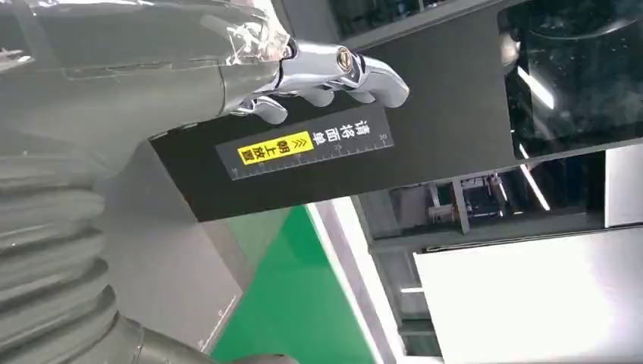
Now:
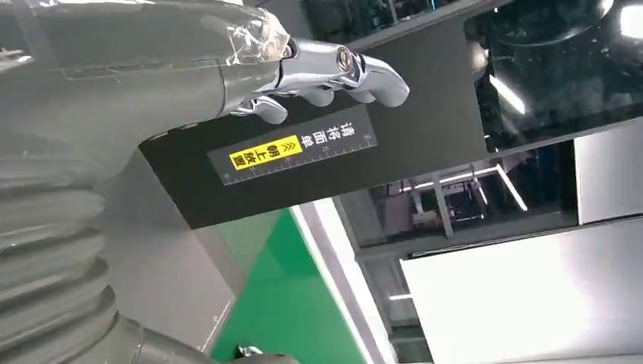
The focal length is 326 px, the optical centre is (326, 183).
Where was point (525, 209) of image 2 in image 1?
[548, 209]
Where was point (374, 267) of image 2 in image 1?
[387, 259]
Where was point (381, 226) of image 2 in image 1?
[396, 218]
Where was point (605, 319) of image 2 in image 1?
[627, 326]
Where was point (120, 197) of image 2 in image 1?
[127, 189]
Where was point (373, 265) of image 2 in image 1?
[386, 258]
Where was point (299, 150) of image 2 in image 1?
[311, 147]
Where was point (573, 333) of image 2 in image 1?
[591, 338]
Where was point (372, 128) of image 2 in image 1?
[389, 127]
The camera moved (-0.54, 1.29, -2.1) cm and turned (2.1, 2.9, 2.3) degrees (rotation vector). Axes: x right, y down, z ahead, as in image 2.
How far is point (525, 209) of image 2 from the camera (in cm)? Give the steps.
Same point in image 1: (548, 209)
Lens distortion: small
With the camera's turn undone = (548, 209) rotated by (-2.1, -2.9, -2.3) degrees = (526, 212)
Shift in y = 212 - 209 = 3 px, too small to triangulate
Estimated depth ≈ 281.3 cm
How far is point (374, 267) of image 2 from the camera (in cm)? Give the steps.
Same point in image 1: (387, 259)
Lens distortion: small
With the camera's turn undone = (387, 259) rotated by (-2.1, -2.9, -2.3) degrees = (374, 269)
Shift in y = 269 - 267 = 2 px, too small to triangulate
Estimated depth ≈ 341.0 cm
